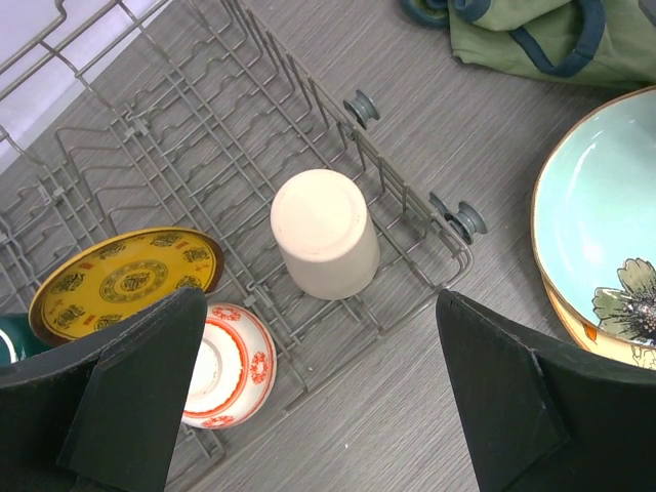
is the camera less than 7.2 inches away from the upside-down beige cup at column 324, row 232 no
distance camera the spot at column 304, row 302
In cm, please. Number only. 38.0
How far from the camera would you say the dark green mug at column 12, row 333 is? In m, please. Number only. 0.321
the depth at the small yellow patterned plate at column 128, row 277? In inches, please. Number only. 12.9
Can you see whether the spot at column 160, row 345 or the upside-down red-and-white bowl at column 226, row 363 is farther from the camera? upside-down red-and-white bowl at column 226, row 363
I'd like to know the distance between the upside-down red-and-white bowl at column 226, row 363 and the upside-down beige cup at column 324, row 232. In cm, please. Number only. 15.4
